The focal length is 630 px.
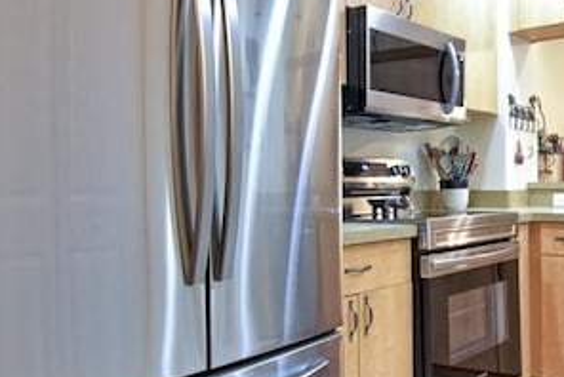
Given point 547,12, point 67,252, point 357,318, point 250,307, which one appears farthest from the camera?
point 547,12

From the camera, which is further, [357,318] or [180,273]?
[357,318]

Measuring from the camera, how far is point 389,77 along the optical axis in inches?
97.6

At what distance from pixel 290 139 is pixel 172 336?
0.51m

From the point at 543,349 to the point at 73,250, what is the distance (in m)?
2.50

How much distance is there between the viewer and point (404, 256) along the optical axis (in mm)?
2205

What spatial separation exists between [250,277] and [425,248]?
3.38ft

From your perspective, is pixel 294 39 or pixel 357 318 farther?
pixel 357 318

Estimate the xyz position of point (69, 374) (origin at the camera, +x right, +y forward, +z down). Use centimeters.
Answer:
(-34, 112, 31)

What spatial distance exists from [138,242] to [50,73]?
322 millimetres

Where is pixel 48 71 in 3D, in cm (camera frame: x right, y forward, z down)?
(-37, 111, -19)

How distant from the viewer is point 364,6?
7.82 ft

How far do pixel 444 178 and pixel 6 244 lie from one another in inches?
95.6

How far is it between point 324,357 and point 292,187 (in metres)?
0.45

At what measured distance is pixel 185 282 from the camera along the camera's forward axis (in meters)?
1.27

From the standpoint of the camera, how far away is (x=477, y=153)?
11.0ft

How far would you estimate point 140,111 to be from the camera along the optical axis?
1.21m

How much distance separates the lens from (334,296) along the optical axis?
163 cm

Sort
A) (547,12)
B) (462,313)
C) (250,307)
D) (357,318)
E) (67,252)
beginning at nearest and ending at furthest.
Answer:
(67,252)
(250,307)
(357,318)
(462,313)
(547,12)

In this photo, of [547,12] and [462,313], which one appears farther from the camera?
[547,12]

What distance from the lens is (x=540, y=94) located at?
145 inches

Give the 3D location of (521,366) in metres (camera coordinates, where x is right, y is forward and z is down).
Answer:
(1.10, 2.77, 0.83)

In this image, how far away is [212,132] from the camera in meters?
1.28
